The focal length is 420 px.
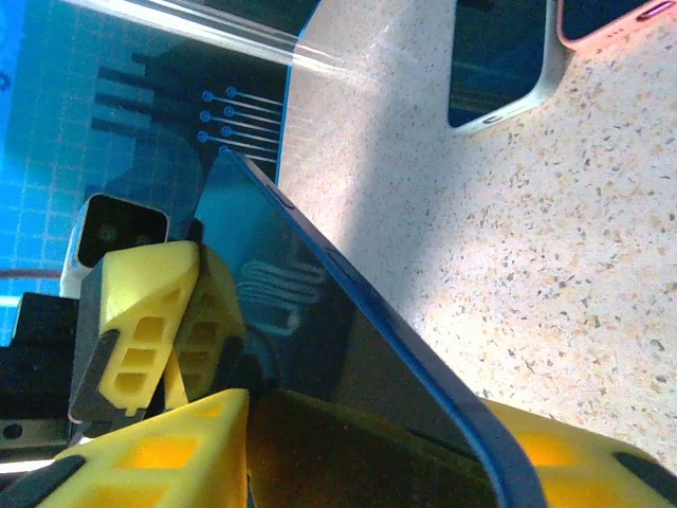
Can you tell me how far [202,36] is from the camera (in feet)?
2.323

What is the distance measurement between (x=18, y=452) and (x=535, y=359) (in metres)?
0.208

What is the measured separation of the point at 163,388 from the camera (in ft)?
0.537

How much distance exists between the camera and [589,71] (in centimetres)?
17.0

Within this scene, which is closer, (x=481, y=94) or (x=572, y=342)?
(x=572, y=342)

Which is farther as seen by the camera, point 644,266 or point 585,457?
point 644,266

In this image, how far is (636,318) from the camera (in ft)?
0.462

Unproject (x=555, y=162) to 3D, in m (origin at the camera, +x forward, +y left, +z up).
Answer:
(0.180, -0.094, 0.042)

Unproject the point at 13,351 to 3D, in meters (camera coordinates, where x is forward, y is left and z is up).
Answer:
(0.164, 0.131, -0.038)

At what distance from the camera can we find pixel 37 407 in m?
0.159

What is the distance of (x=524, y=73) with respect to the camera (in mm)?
190

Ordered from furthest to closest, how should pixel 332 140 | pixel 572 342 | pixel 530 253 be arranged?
1. pixel 332 140
2. pixel 530 253
3. pixel 572 342

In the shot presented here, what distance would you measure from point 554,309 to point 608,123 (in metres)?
0.076

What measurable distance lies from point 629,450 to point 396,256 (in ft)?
0.783

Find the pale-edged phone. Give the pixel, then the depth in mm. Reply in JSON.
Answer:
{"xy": [497, 64], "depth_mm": 208}

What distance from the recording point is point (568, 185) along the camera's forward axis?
17.3 centimetres

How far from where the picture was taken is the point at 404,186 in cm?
30.1

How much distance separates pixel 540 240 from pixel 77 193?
700 mm
